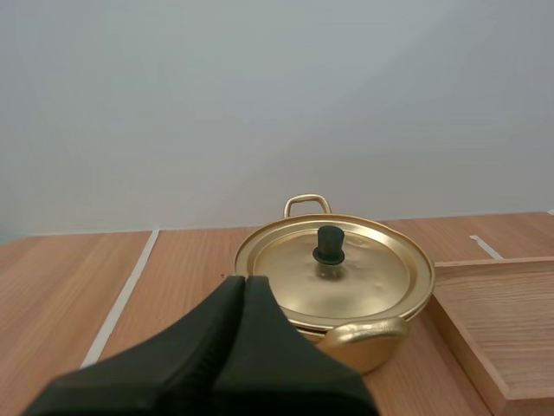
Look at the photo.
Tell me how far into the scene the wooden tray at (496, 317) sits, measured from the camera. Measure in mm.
313
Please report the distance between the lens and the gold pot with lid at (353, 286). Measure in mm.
258
